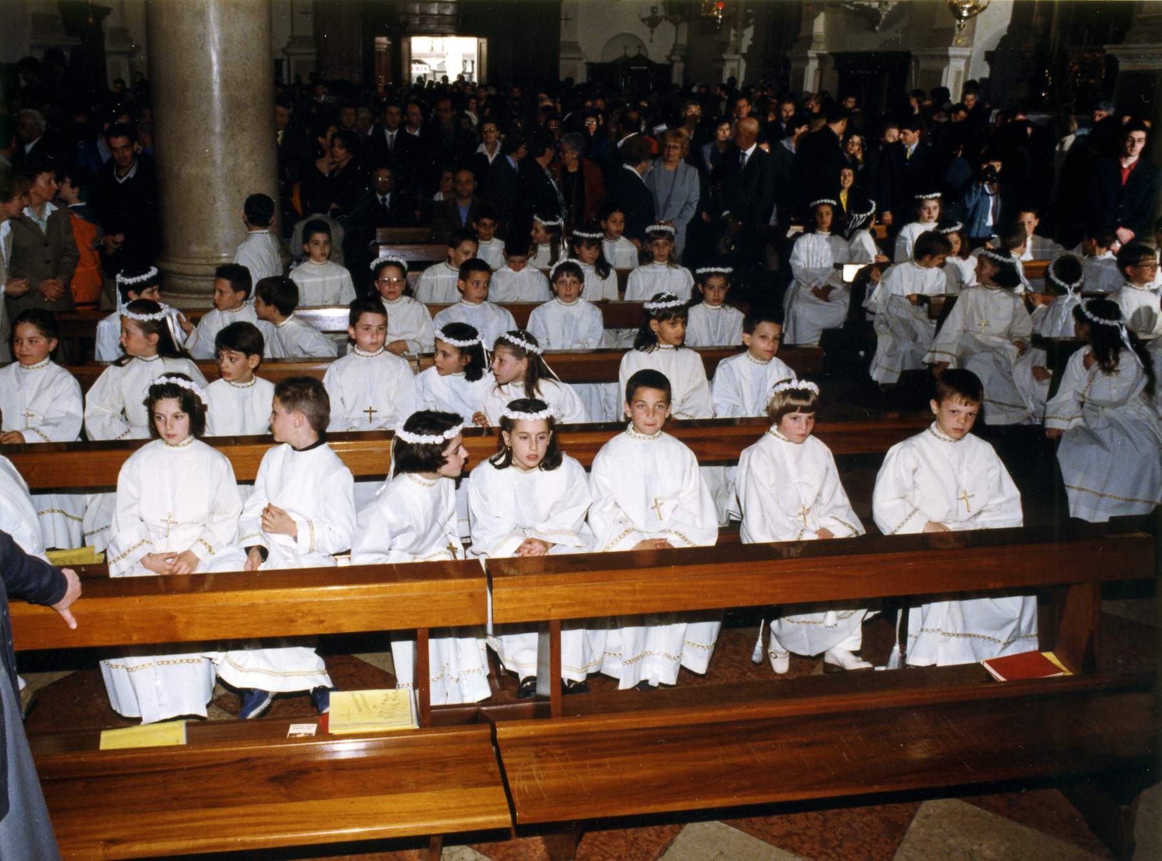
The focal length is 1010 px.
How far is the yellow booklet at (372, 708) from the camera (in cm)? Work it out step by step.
Edge pixels: (327, 713), (415, 708)
Physical span ≈ 27.3 cm
Span in pixels = √((415 − 327)² + (713 − 708)²) = 88 px
Distance = focal length × physical span / span in pixels = 1010 × 27.3 / 88 = 313.3 cm
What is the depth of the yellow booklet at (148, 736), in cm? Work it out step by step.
Edge pixels: (99, 739), (186, 732)
Physical span ≈ 25.9 cm
Span in pixels = √((186 − 99)² + (739 − 732)²) = 87 px
Distance = focal length × physical span / span in pixels = 1010 × 25.9 / 87 = 300.7 cm
